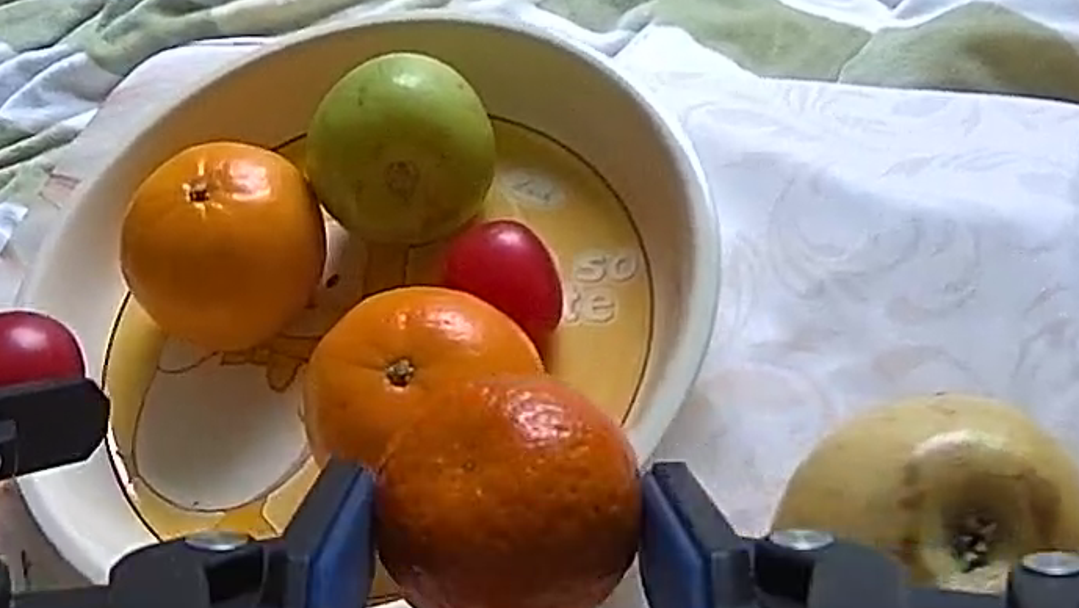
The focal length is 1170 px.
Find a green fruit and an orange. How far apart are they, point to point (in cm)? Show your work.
Green fruit: at (403, 137), depth ≈ 30.2 cm
Orange: at (220, 235), depth ≈ 29.3 cm
Offset across the image ≈ 5.3 cm
Depth offset = 30.2 - 29.3 = 0.9 cm
Straight-line distance = sqrt(offset across the image^2 + depth offset^2) = sqrt(5.3^2 + 0.9^2) = 5.4 cm
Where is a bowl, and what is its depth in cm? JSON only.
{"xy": [202, 448], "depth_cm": 30.4}
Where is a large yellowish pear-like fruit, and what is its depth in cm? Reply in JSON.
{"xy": [951, 483], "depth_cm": 20.0}
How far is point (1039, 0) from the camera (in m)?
0.491
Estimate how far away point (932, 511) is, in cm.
19.8
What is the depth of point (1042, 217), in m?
0.294
